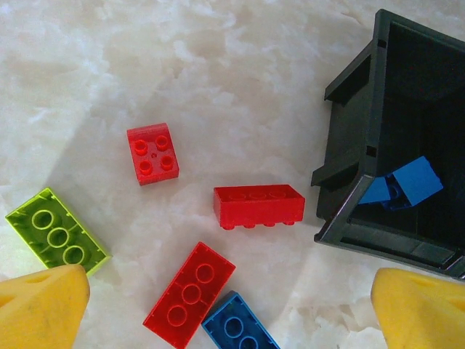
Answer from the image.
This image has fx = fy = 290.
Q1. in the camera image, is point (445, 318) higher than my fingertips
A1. no

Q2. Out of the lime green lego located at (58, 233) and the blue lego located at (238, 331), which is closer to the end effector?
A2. the blue lego

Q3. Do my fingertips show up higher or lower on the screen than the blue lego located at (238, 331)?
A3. higher

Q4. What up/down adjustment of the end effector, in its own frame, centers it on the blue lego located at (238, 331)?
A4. down 10.6 cm

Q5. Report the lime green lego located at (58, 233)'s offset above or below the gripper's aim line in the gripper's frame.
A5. down 4.7 cm

